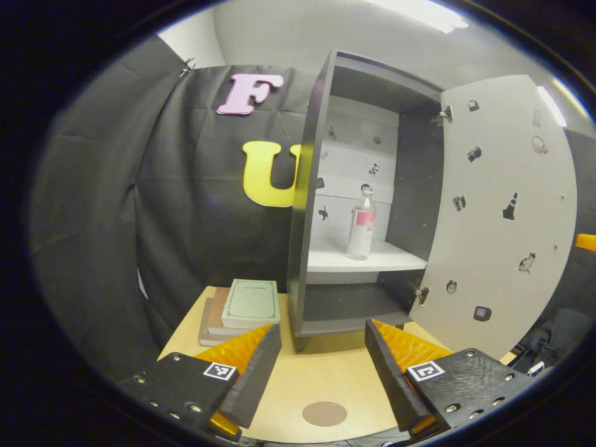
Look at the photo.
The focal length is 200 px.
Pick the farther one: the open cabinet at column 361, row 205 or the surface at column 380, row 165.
surface at column 380, row 165
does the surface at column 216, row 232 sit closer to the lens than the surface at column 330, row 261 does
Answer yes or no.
No
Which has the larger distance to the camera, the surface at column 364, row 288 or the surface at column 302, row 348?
surface at column 364, row 288
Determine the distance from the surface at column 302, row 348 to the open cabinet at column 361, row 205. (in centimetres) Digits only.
55.0
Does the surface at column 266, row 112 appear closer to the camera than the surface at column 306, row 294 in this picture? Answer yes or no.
No
